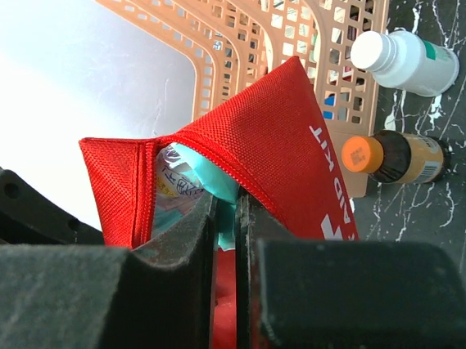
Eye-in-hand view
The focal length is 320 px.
Prompt: If you measured from the camera, would the orange cap or the red pouch be closer?
Response: the red pouch

Prompt: Can you tell whether the orange cap is broader than 10mm?
Response: yep

